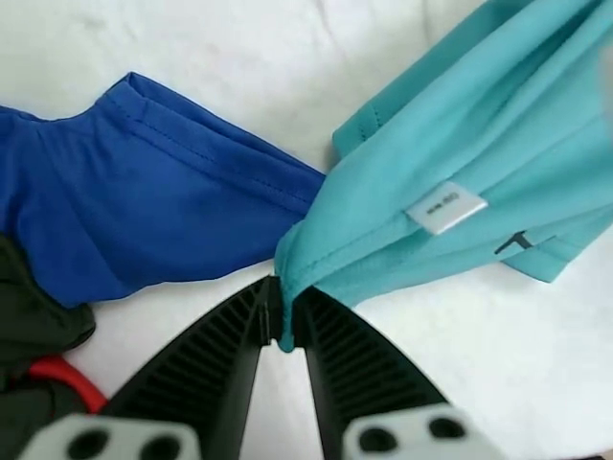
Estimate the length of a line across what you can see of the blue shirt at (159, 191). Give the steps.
Actual span ≈ 8.9 cm
Edges: (134, 72), (178, 281)
Apparent span = √((178 − 134)² + (281 − 72)²) = 214 px
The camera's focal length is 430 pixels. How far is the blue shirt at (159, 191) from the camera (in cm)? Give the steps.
Depth = focal length × actual span ÷ apparent span = 430 × 8.9 ÷ 214 = 17.9 cm
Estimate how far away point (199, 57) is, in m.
0.180
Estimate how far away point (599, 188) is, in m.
0.135
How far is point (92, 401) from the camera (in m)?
0.220
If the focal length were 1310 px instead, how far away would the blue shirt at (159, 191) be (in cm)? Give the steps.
Depth = focal length × actual span ÷ apparent span = 1310 × 8.9 ÷ 214 = 54.5 cm
